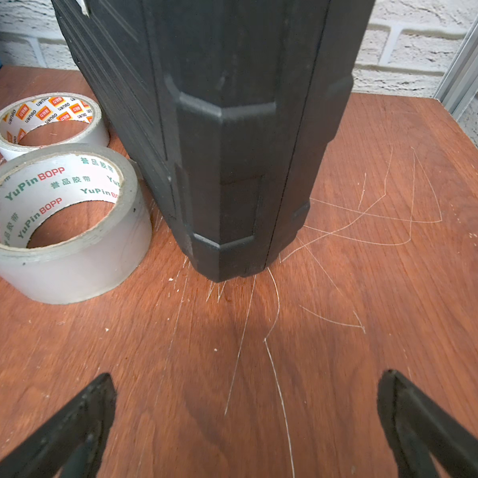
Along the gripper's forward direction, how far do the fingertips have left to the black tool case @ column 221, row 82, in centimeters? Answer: around 2.4 cm
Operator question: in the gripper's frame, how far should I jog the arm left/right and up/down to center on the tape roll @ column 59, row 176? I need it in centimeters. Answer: left 14.0 cm, then up 3.7 cm
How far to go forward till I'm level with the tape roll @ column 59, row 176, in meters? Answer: around 0.127 m
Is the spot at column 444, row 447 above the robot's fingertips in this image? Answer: no
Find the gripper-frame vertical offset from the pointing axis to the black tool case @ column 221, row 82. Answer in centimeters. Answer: up 9.0 cm
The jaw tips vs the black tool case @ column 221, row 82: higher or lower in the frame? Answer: lower
